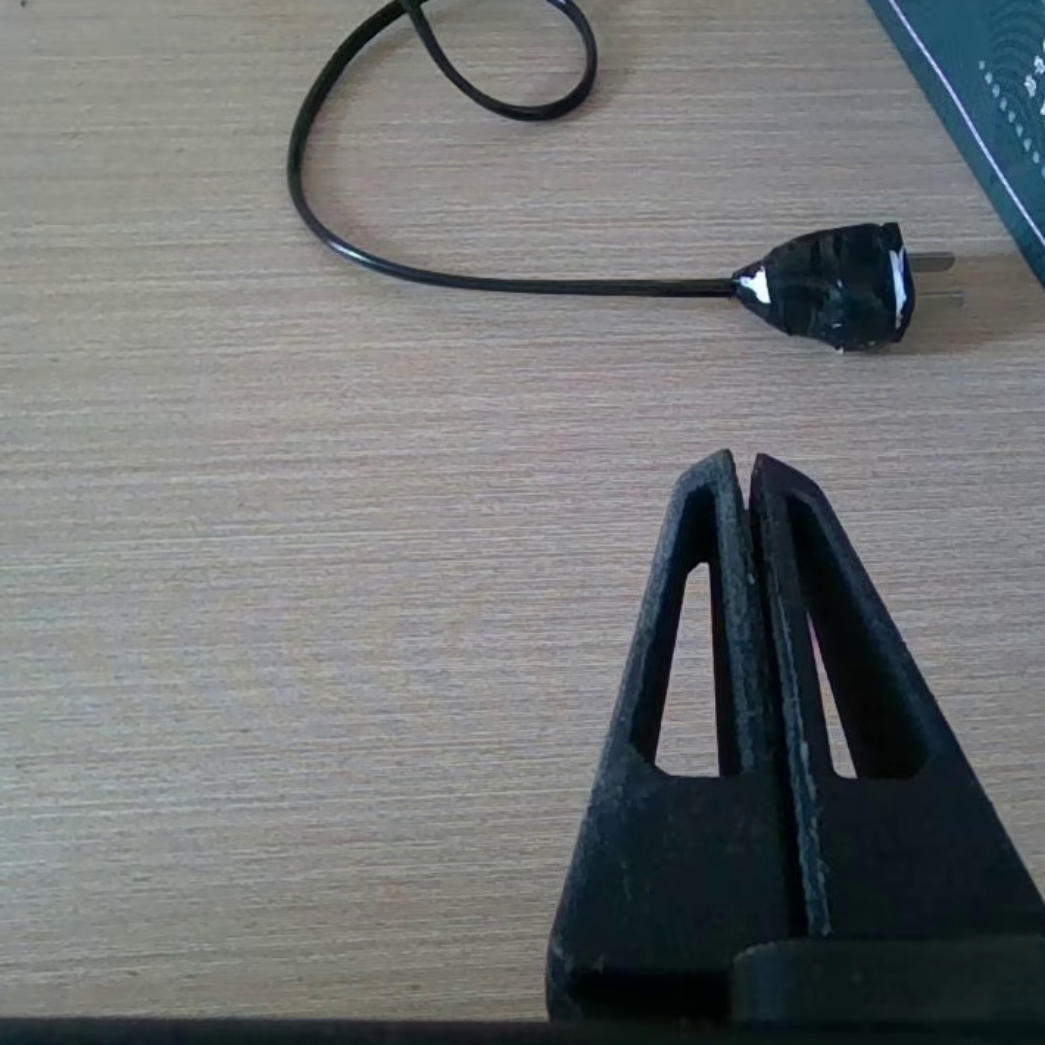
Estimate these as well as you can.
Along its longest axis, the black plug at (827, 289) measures 4.7 centimetres.
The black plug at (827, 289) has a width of 3.0 centimetres.
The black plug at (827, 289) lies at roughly 25.4 centimetres from the camera.
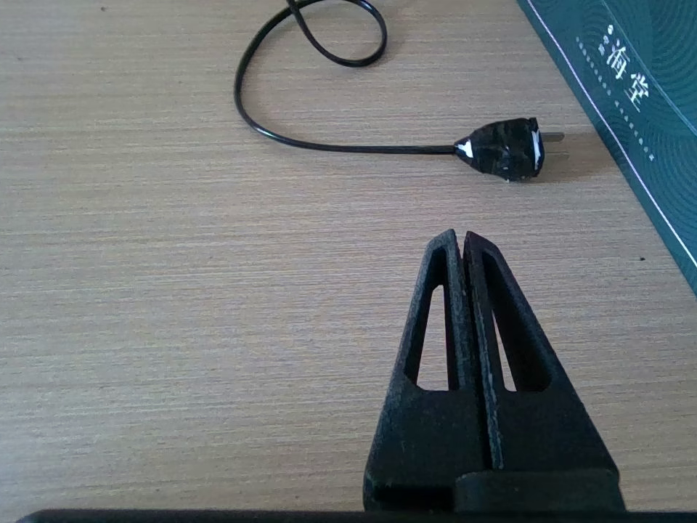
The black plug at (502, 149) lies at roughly 25.5 centimetres from the camera.
